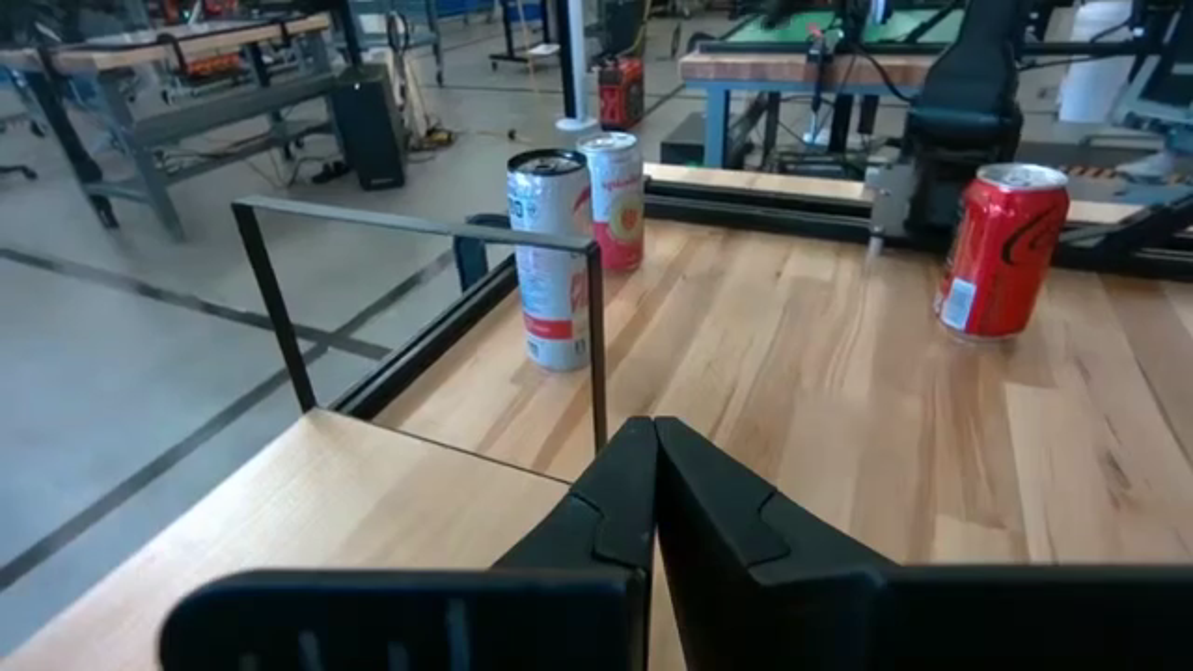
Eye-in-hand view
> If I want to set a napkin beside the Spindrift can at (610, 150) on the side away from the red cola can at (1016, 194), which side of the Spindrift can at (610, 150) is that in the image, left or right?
left
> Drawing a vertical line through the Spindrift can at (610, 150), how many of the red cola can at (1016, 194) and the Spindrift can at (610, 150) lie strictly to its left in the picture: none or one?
none
